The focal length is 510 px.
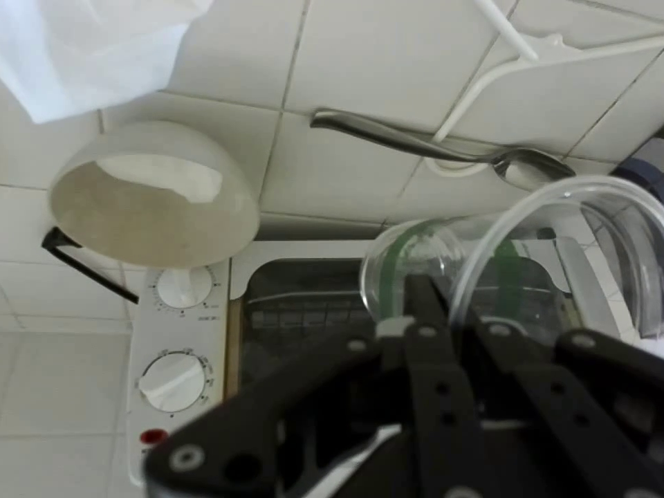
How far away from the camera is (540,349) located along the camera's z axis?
0.395ft

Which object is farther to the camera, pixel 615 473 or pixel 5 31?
pixel 5 31

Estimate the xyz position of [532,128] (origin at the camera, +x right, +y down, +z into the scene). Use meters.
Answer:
(0.145, -0.088, 0.365)

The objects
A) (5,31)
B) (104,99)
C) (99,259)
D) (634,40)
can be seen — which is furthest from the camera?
(99,259)

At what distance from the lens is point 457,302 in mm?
144

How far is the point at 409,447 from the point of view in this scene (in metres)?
0.087

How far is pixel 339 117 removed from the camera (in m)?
0.336

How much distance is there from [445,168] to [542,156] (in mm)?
71

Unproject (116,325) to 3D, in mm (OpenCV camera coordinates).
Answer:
(-242, 86, 576)

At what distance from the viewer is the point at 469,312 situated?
0.140 meters

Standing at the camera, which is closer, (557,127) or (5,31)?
(5,31)

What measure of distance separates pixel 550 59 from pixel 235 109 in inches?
7.93

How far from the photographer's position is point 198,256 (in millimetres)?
372

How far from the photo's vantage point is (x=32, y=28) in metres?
0.235

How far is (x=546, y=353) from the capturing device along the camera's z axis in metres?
0.119

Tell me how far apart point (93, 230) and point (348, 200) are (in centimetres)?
19.2

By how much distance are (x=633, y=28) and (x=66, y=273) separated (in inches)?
19.35
